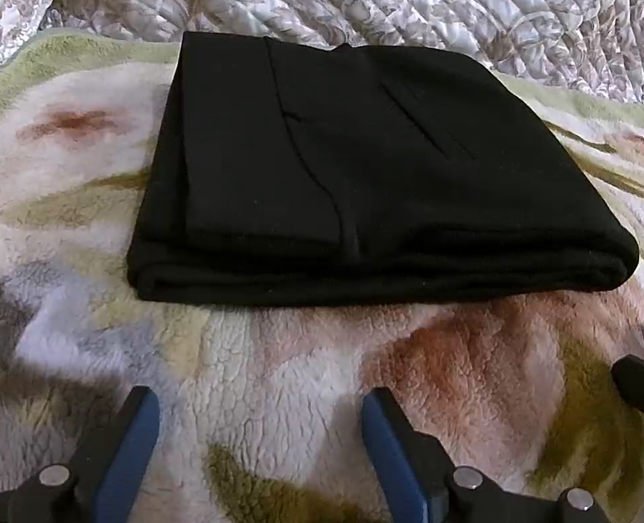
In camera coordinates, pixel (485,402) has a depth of 123 millimeters.
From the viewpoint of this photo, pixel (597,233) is 138 millimeters away.
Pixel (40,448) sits 84 millimeters from the camera.
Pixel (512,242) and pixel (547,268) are 23 millimeters apart.
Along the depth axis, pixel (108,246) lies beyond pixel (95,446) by 70 millimeters.
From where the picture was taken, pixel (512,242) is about 135 millimeters away.
